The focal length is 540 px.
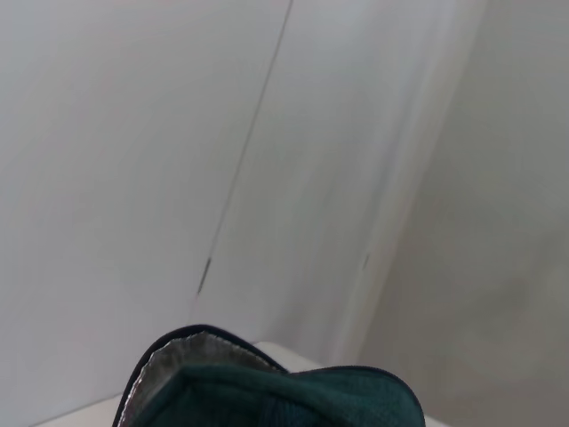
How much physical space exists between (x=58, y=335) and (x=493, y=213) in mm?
1301

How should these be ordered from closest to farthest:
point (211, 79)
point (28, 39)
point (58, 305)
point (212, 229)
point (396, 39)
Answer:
1. point (28, 39)
2. point (58, 305)
3. point (211, 79)
4. point (212, 229)
5. point (396, 39)

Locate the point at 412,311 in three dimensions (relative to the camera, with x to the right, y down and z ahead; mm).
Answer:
(386, 275, 1561)

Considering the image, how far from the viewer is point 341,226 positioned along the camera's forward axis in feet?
3.298

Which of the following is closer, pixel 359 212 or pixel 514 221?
pixel 359 212

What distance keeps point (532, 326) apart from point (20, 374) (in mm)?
1349

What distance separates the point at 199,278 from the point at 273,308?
0.849ft

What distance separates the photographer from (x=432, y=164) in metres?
1.558

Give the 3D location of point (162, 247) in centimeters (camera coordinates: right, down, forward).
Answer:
(-11.2, 3.1, 52.3)

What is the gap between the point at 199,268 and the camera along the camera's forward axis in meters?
0.599

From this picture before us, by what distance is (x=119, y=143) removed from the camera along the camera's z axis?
0.425 meters

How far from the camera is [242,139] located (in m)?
0.584

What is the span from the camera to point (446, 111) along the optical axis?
1531 millimetres

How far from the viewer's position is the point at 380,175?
3.656 ft

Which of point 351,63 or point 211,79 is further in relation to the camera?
point 351,63

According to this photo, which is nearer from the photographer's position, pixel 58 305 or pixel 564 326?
pixel 58 305

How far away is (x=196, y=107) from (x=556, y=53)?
129.6cm

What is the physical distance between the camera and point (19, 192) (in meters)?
0.360

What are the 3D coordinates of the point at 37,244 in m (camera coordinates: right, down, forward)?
(-0.172, 0.020, 0.389)

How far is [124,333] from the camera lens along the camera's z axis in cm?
51.9

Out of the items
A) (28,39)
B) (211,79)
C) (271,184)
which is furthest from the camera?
(271,184)

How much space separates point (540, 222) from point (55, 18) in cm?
138.9

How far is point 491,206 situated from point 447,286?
0.823 feet
